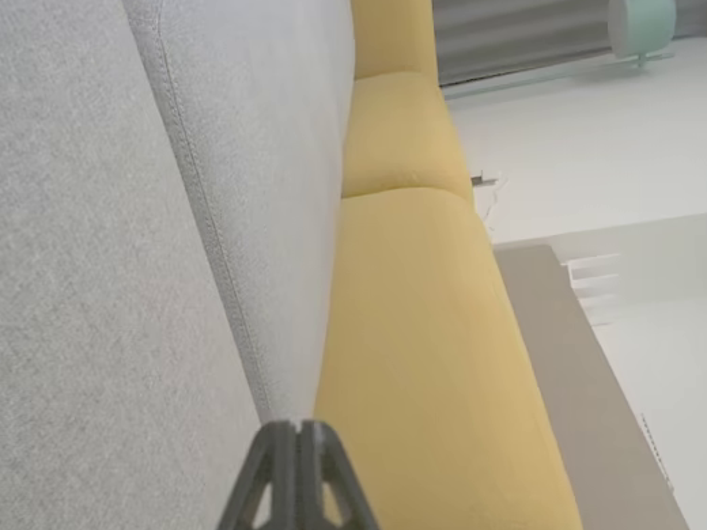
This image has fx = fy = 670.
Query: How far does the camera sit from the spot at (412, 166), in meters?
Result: 1.81
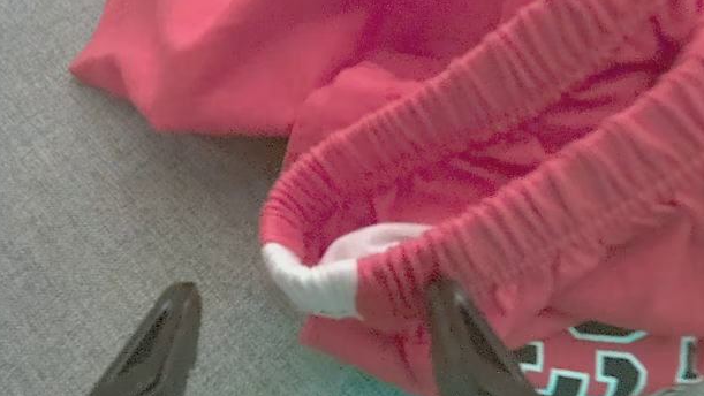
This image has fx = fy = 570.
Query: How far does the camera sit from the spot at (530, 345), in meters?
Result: 0.11
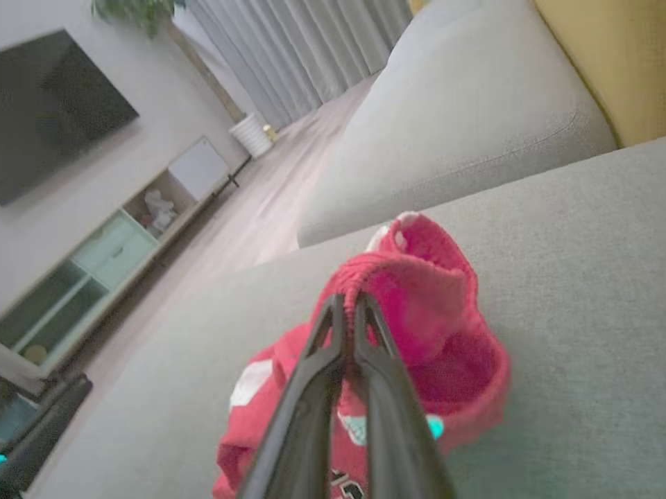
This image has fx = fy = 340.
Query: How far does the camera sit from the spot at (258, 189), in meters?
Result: 2.63
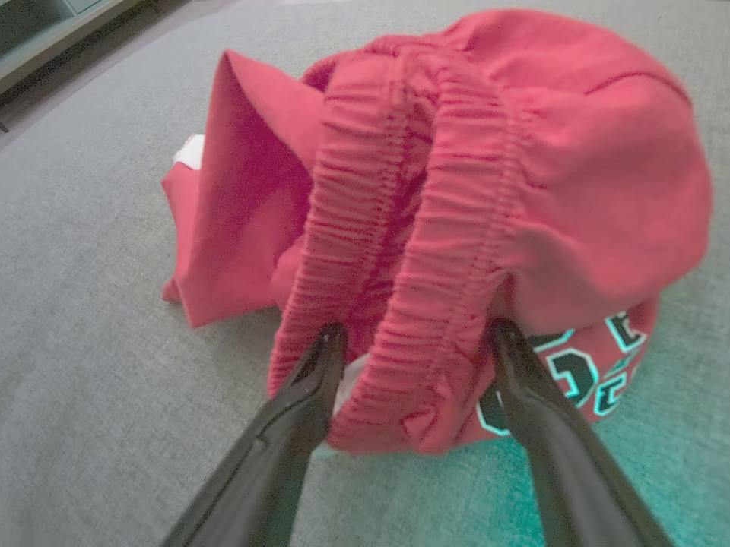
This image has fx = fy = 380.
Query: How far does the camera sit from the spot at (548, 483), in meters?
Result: 0.06
